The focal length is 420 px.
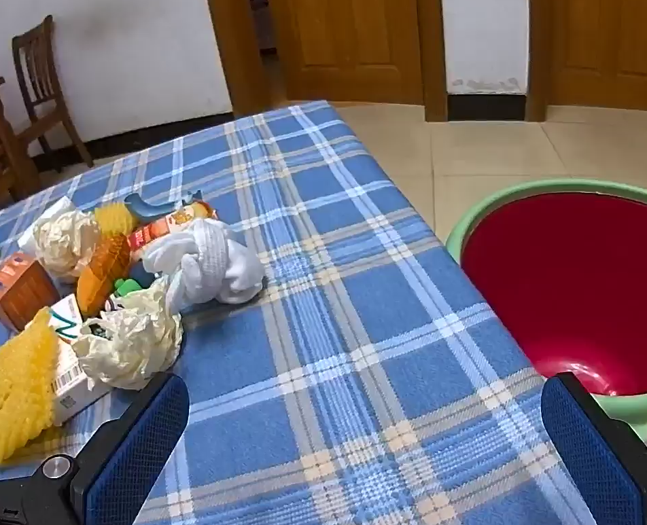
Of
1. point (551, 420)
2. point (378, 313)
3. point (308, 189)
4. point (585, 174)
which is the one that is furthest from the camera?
point (585, 174)

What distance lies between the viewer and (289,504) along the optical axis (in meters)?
0.154

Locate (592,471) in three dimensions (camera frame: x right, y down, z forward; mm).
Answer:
(57, 47, 70)

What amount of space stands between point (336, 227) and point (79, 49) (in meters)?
2.215

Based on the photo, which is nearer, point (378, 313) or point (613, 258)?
point (378, 313)

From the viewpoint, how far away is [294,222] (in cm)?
30.9

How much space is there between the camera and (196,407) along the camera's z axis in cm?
20.0

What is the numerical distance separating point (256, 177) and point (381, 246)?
0.159 m

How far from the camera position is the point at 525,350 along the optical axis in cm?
45.5

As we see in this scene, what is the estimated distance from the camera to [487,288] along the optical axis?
38.3 centimetres

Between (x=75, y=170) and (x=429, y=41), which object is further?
(x=75, y=170)

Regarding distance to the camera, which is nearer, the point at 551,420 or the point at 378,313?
the point at 551,420

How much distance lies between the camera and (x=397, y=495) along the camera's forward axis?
0.149 meters

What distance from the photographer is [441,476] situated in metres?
0.151

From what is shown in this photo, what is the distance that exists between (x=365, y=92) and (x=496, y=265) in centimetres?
179.9

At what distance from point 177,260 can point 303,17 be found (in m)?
2.028

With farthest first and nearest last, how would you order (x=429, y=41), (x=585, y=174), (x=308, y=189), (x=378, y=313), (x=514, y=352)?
(x=429, y=41) > (x=585, y=174) > (x=308, y=189) > (x=378, y=313) > (x=514, y=352)

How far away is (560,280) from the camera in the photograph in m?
0.396

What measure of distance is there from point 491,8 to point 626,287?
1.468 meters

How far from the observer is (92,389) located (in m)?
0.194

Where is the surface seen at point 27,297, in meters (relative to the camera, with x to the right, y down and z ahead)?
(-0.226, 0.027, 0.260)

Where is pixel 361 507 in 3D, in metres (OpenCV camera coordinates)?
(0.013, 0.098, 0.148)

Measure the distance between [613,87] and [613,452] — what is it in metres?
2.232
